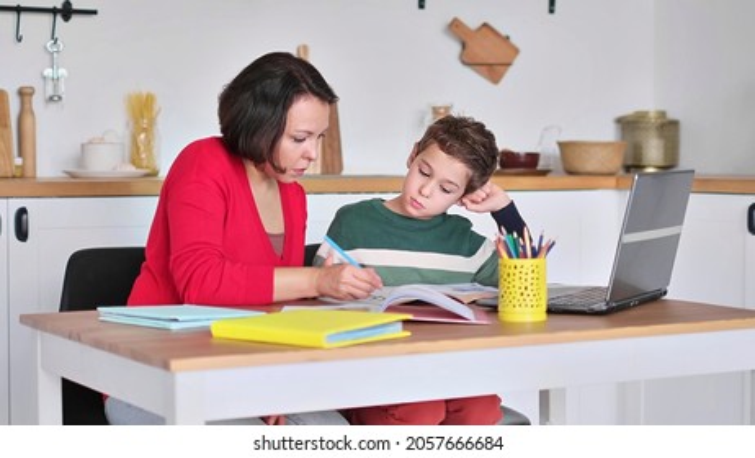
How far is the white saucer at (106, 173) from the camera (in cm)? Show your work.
Endpoints: (65, 173), (150, 173)
Real span ≈ 23.1 cm
Apparent span = 150 − 65 = 85 px
Focal length ≈ 2010 px
Depth = focal length × real span ÷ apparent span = 2010 × 23.1 ÷ 85 = 546.2 cm
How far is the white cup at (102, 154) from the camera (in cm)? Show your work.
Endpoints: (81, 155), (123, 155)
Real span ≈ 11.6 cm
Apparent span = 123 − 81 = 42 px
Depth = focal length × real span ÷ apparent span = 2010 × 11.6 ÷ 42 = 555.1 cm
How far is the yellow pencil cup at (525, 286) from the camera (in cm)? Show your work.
Endpoints: (522, 258), (522, 323)
Real span ≈ 9.9 cm
Apparent span = 323 − 258 = 65 px
Depth = focal length × real span ÷ apparent span = 2010 × 9.9 ÷ 65 = 306.1 cm
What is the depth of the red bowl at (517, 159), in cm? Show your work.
Endpoints: (498, 159), (539, 159)
Real span ≈ 12.7 cm
Apparent span = 539 − 498 = 41 px
Depth = focal length × real span ÷ apparent span = 2010 × 12.7 ÷ 41 = 622.6 cm
